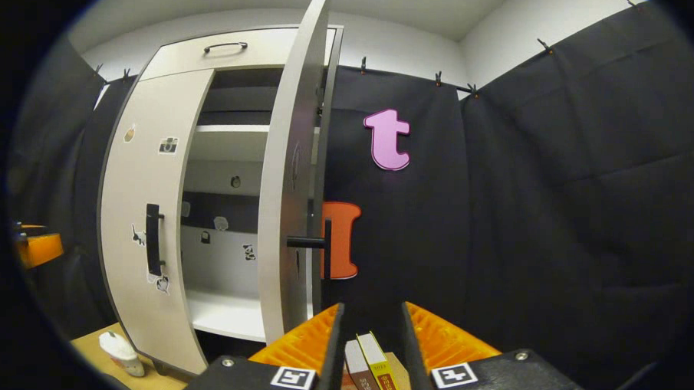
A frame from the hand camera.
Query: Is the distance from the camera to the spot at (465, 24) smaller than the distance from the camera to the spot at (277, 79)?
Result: No
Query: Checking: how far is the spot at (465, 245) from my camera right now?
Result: 102.2 cm.
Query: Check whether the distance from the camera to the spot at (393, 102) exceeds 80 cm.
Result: Yes
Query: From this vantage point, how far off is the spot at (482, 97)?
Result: Looks like 106.0 cm.
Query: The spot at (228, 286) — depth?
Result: It's roughly 71.6 cm from the lens.
